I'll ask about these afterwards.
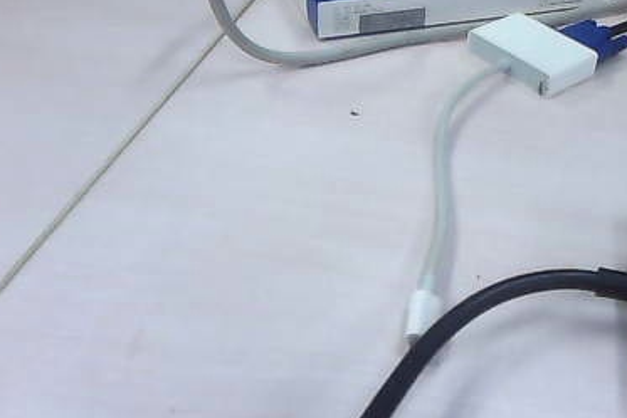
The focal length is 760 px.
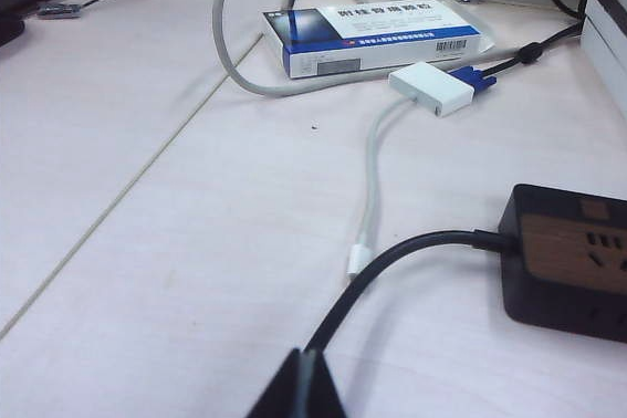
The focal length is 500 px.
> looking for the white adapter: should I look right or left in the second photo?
Right
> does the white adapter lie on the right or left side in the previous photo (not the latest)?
Right
